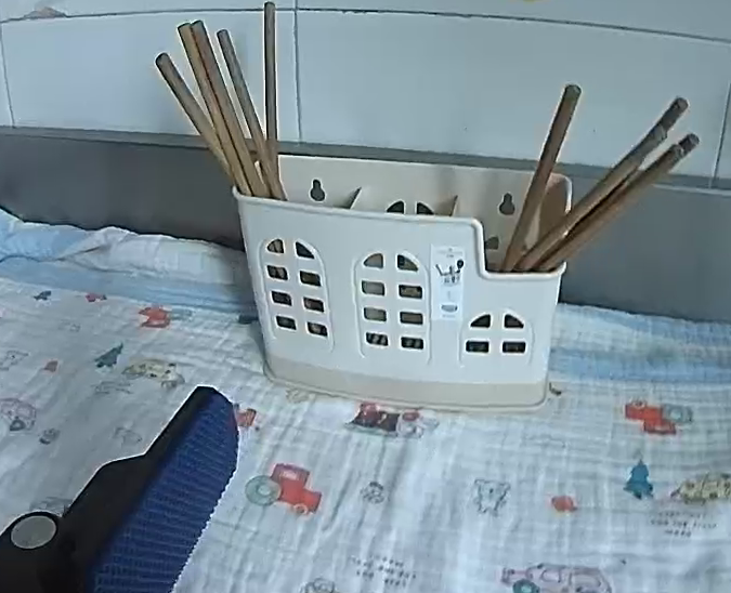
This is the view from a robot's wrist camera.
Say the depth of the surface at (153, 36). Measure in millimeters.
518
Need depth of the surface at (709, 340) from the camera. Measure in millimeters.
466
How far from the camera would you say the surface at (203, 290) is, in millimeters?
548
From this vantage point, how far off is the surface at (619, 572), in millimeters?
313
